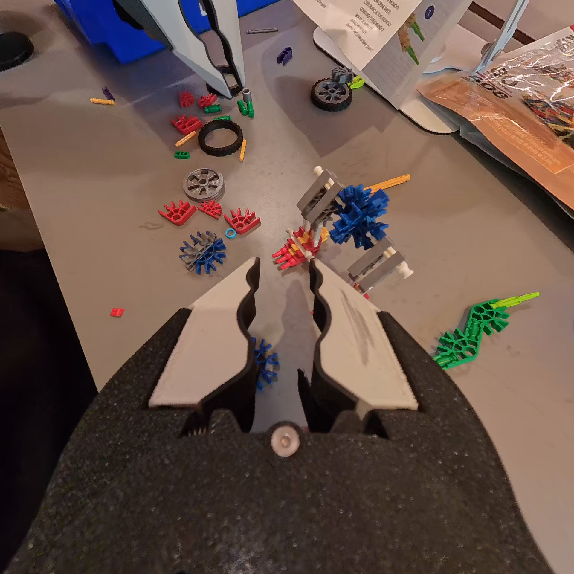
In this image, which is closer: the spot at pixel (176, 139) or the spot at pixel (140, 330)? Answer: spot at pixel (140, 330)
Between the spot at pixel (572, 275) and the spot at pixel (110, 2), which is nearer the lens? Answer: spot at pixel (572, 275)
I need to know: is the spot at pixel (243, 329) nearer the camera than the spot at pixel (107, 461) is? Answer: no
does the spot at pixel (482, 208) exceed 30 cm in distance from the camera Answer: no
Measure how far the spot at pixel (572, 275) and the spot at pixel (140, 330) are from each other. (in centimetres) Number only. Answer: 35.6
The spot at pixel (107, 461) is how far from the spot at pixel (482, 208)? (in centimetres) Number only. Answer: 30.1
